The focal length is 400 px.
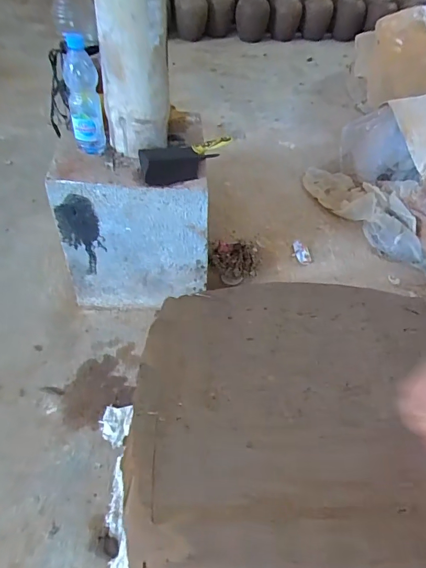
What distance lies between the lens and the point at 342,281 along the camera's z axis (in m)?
1.30

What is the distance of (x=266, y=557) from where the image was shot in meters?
0.37

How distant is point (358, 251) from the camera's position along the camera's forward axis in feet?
4.46

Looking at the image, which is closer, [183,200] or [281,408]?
[281,408]

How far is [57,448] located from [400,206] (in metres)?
1.29

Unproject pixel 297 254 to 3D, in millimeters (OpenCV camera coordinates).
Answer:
(281, -97, 1325)

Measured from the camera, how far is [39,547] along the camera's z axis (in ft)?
2.46

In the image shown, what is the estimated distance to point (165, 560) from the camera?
0.37 metres

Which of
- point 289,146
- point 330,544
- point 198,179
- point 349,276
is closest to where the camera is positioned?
point 330,544

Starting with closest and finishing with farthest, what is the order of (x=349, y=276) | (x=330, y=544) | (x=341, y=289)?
(x=330, y=544) → (x=341, y=289) → (x=349, y=276)

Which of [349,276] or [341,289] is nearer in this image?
[341,289]

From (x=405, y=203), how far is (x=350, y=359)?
109.5cm

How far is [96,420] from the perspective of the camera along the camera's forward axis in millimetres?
931

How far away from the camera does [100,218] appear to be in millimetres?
913

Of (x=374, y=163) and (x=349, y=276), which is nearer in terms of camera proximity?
(x=349, y=276)

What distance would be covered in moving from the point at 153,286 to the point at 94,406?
1.115ft

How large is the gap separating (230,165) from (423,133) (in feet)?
2.40

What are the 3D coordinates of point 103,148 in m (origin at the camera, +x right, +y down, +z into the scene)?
(-0.254, -0.314, 0.926)

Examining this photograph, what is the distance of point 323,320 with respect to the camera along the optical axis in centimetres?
54.5

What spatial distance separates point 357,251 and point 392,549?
1098mm

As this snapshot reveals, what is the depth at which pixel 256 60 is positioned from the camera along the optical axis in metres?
2.58

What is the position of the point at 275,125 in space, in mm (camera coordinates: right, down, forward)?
(302, -775, 1944)

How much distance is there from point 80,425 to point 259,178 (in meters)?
1.19
